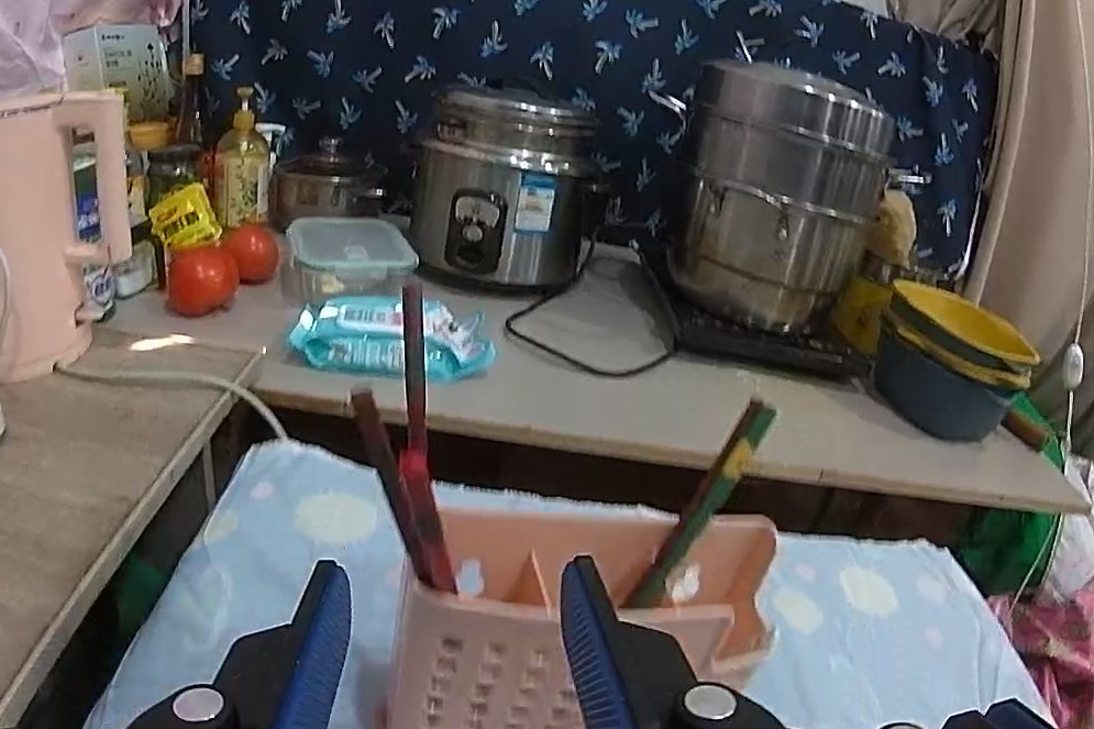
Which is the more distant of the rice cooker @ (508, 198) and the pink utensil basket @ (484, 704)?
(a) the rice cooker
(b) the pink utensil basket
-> a
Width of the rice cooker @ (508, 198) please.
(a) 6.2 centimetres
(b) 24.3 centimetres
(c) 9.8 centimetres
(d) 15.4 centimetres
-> b
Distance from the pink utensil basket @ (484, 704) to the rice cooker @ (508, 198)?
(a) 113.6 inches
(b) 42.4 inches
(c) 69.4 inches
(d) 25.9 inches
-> d
